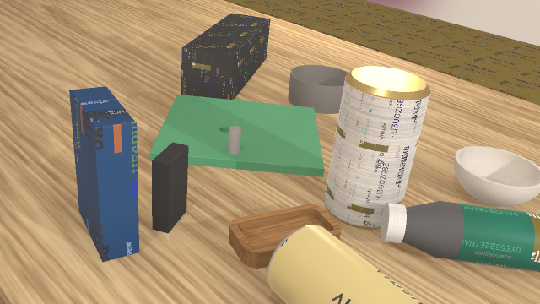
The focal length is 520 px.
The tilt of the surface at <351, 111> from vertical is 0 degrees.
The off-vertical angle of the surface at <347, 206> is 0 degrees.
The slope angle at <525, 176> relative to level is 65 degrees.
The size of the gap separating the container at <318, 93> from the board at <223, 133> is 0.7cm.
